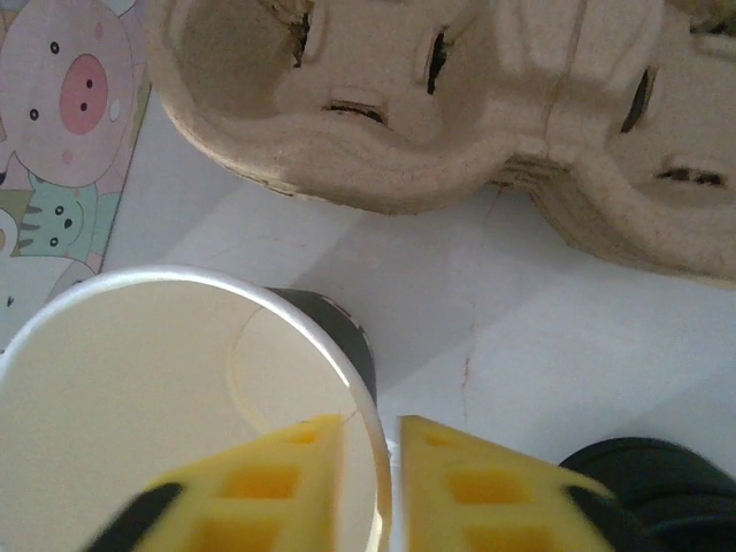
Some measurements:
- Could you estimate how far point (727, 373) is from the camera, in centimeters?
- 17.9 centimeters
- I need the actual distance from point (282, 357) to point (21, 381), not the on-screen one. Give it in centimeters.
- 10.7 centimeters
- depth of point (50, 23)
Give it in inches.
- 5.8 inches
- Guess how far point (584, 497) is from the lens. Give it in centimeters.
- 6.2 centimeters
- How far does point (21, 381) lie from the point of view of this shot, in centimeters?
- 9.6 centimeters
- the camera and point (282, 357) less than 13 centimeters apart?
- No
